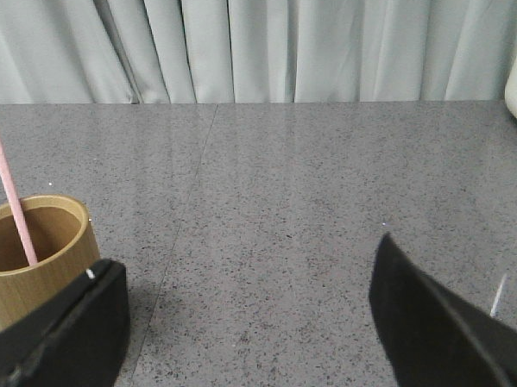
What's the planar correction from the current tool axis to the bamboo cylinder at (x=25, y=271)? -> 0.131 metres to the left, 0.076 metres down
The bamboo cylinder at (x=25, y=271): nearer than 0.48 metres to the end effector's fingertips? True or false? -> true
